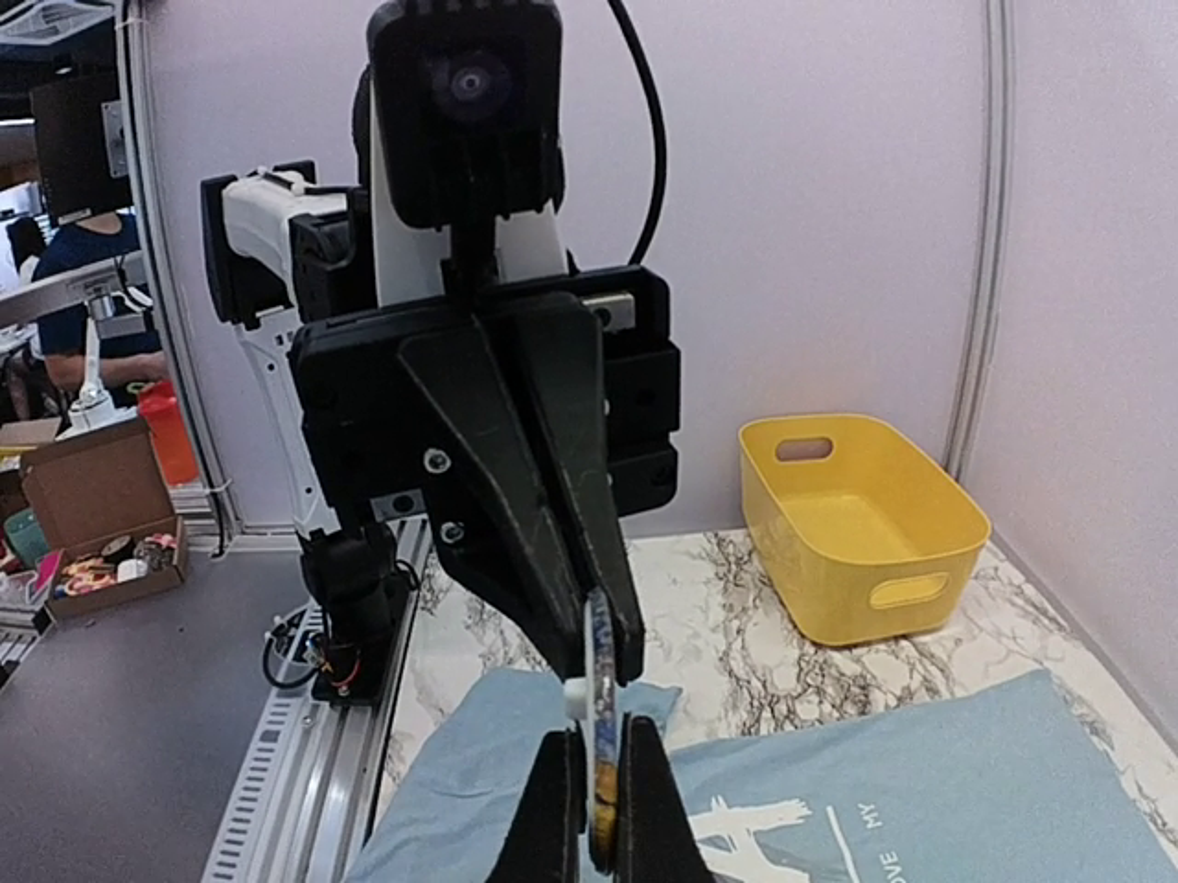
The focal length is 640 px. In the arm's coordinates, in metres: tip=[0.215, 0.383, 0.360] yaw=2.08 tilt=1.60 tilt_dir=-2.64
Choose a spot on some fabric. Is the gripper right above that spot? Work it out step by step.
Fabric: pixel (455, 801)
Spot straight below the gripper: below the image
Offset right in the image ≈ -0.101 m
Offset up in the image ≈ 0.207 m
Image right, in the arm's axes = (cos(yaw), sin(yaw)) = (cos(2.08), sin(2.08)) = (-0.487, 0.873)
Image up, in the arm's axes = (-sin(yaw), cos(yaw)) = (-0.873, -0.487)
Move = offset right × image right + offset up × image up = -0.101 × (-0.487, 0.873) + 0.207 × (-0.873, -0.487) = (-0.132, -0.189) m
Goal = tip + move = (0.215, 0.383) + (-0.132, -0.189) = (0.083, 0.194) m
Length of the move = √((-0.132)² + (-0.189)²) = 0.231 m
Lined up (within 0.02 m)? 0.231 ≥ 0.02, so no
